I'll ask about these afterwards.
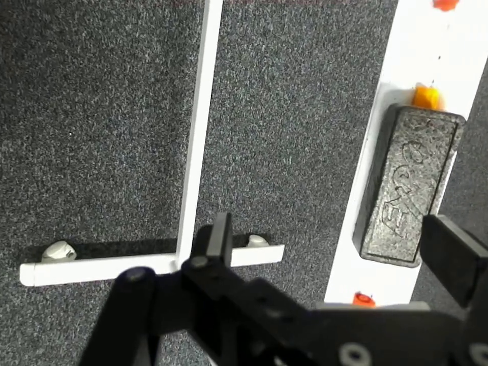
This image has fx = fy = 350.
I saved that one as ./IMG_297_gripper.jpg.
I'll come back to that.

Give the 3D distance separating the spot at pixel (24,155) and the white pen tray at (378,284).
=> 0.865 meters
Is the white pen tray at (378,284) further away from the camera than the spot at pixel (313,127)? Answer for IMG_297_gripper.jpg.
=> No
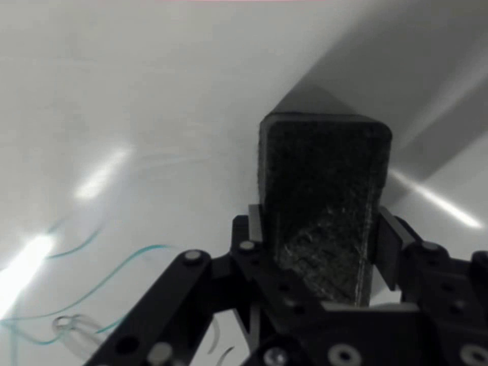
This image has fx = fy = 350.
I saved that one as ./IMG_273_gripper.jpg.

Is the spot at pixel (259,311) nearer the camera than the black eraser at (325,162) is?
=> Yes
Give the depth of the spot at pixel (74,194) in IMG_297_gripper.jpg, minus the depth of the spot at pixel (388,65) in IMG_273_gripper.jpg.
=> 0.784 meters
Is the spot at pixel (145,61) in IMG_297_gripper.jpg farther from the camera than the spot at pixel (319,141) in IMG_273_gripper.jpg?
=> Yes
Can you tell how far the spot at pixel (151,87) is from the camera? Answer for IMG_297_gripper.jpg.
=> 0.935 meters
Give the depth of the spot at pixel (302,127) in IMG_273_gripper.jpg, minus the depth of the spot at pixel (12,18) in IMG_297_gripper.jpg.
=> -0.644 meters
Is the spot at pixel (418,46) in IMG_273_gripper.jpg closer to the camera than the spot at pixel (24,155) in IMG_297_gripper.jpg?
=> Yes
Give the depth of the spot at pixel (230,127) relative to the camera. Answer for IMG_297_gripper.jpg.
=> 1.067 meters
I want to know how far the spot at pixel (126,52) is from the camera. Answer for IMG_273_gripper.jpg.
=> 0.143 meters
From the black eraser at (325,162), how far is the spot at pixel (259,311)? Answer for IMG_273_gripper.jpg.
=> 0.064 meters
